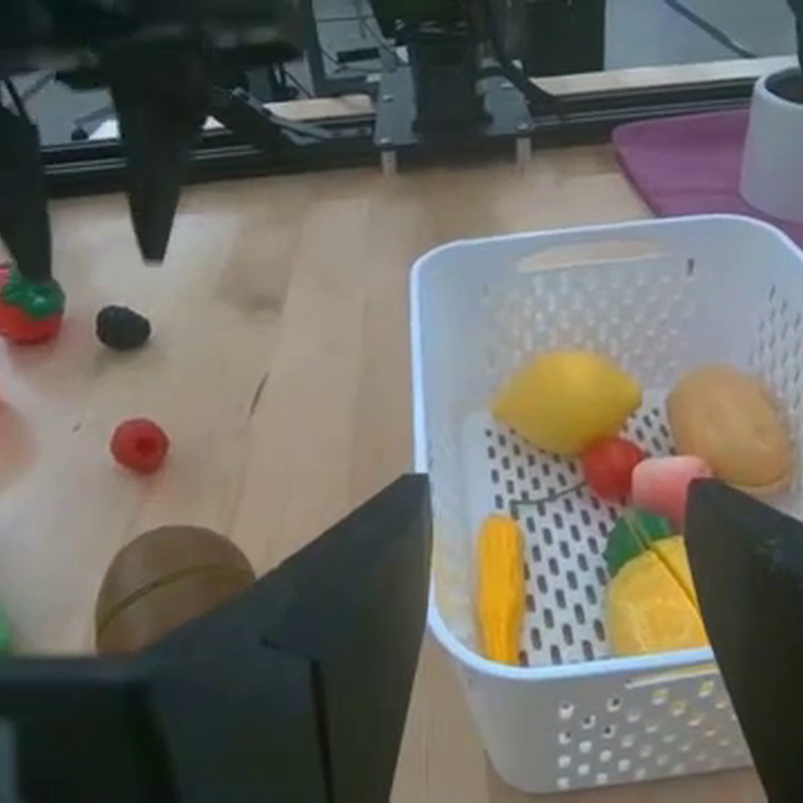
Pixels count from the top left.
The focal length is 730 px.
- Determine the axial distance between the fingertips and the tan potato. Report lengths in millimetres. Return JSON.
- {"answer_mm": 164}
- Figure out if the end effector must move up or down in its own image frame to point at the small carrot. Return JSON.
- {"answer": "down"}
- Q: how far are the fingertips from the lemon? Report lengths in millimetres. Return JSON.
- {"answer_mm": 191}
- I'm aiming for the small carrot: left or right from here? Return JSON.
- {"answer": "left"}
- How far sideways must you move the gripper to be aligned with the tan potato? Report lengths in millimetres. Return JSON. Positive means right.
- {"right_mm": 80}
